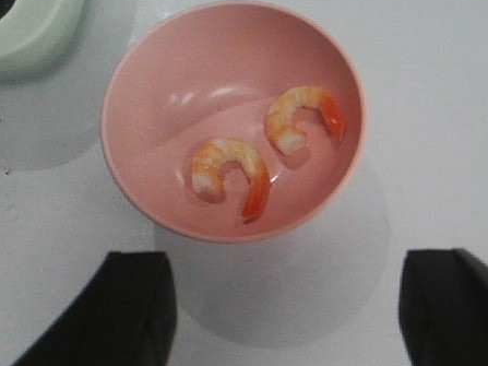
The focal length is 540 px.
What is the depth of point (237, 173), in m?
0.32
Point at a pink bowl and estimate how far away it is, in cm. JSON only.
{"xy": [202, 77], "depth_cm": 32.1}
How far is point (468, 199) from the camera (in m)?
0.32
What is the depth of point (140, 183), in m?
0.28
